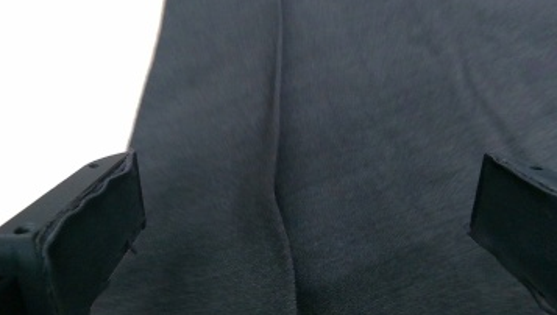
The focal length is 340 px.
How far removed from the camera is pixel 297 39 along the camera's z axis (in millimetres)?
176

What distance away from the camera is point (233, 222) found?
0.148m

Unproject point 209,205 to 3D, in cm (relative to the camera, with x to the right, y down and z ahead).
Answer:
(-3.0, 2.1, 15.1)

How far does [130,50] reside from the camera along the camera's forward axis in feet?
0.558

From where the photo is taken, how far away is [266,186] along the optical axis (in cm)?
15.1

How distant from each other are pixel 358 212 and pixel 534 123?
0.305 feet

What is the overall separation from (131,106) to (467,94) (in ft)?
0.525

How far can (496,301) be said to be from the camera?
0.423 ft

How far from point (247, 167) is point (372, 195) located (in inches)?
2.22

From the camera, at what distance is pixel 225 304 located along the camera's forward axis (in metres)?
0.135

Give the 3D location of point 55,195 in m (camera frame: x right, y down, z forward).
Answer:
(-0.046, 0.008, 0.069)

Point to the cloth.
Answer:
[351, 116]

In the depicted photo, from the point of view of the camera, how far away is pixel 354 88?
0.540 feet

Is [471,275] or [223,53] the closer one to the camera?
[471,275]

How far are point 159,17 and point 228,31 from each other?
0.038m

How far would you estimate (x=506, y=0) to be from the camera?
7.02 inches
